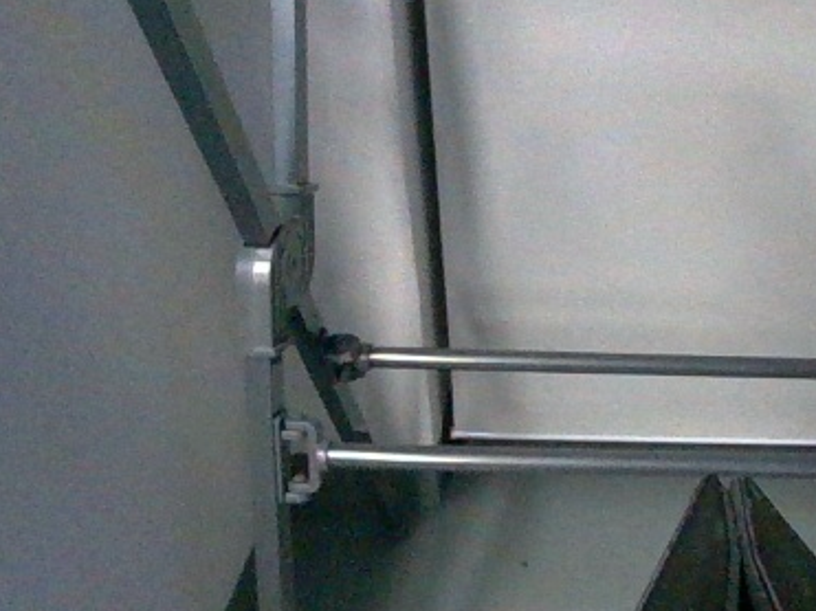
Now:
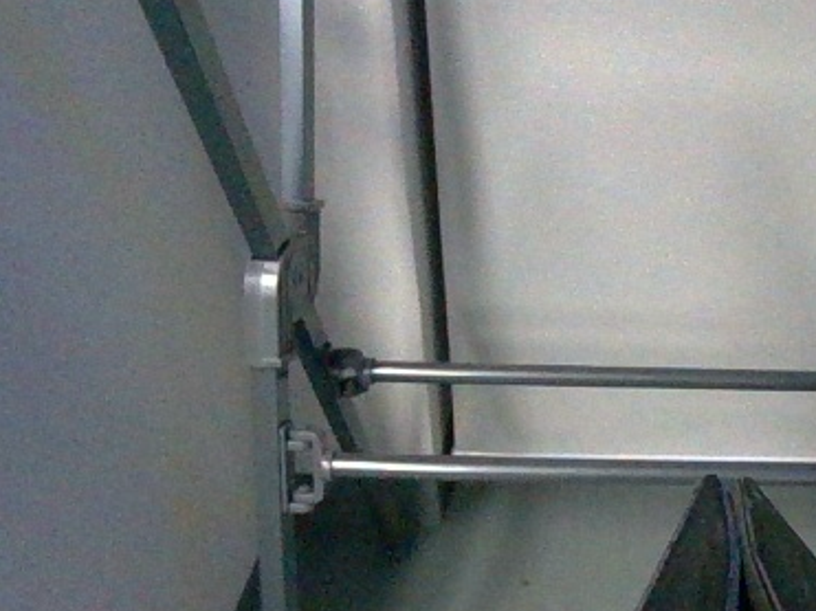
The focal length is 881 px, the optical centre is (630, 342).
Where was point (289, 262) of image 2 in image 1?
[282, 248]
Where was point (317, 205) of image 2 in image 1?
[311, 189]
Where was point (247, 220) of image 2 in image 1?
[238, 207]
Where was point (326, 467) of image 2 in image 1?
[322, 457]
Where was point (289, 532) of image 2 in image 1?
[285, 522]
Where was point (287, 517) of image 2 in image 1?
[282, 508]
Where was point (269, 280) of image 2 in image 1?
[262, 267]
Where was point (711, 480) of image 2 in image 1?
on the gripper
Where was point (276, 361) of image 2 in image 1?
[269, 350]
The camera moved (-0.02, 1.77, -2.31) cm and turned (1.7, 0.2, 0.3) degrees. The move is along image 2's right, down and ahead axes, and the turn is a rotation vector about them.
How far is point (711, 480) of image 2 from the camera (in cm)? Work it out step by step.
In image 1: it moves with the camera, so can't triangulate
Depth by eye ≈ 9.7 cm
